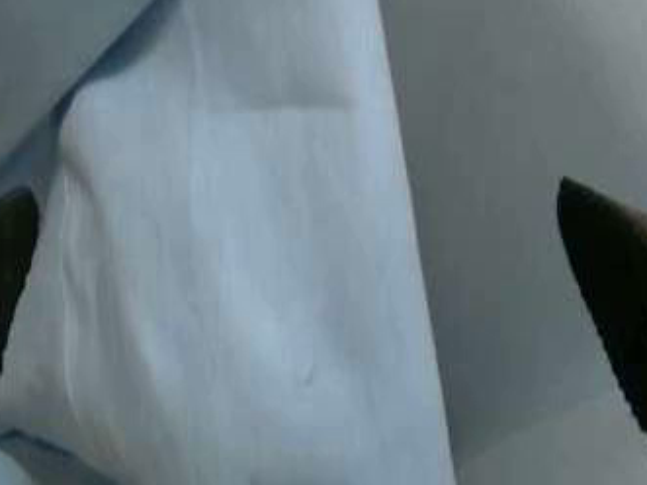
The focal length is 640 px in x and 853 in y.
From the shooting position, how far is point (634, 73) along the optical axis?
0.617m

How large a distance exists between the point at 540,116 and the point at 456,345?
24.0 centimetres

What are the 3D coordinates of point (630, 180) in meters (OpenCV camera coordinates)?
(0.275, -0.043, 0.614)

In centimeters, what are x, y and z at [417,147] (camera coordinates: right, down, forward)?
(10.6, -8.3, 75.7)

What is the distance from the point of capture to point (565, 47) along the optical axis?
62.9 cm

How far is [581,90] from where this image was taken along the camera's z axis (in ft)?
2.060

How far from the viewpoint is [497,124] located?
684 mm

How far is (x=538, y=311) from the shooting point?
27.93 inches

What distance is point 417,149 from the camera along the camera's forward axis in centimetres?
75.7

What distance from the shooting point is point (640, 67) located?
0.617 m

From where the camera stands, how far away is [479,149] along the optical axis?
0.705 metres

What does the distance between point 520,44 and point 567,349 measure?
23.7 centimetres

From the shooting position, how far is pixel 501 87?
26.47 inches

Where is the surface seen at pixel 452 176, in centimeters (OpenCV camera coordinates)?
(14.2, -5.6, 73.6)
